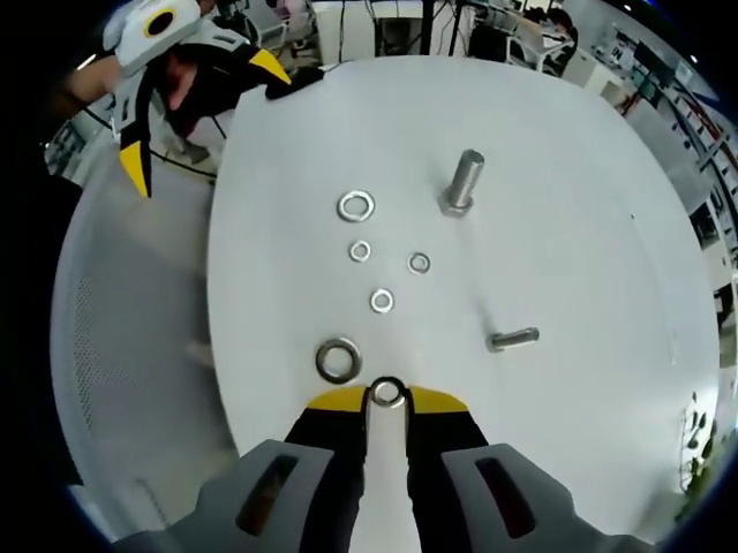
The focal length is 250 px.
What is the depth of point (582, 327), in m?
0.17
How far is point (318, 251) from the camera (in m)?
0.20
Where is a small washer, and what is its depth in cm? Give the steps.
Position in the image: (354, 218)
Opposite edges: (337, 206), (374, 206)
Size in the image = 374 - 337 = 37 px
Physical size: about 3.4 cm
Depth = focal length * physical size / size in the image = 250 * 3.4 / 37 = 23.0 cm
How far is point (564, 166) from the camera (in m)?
0.24
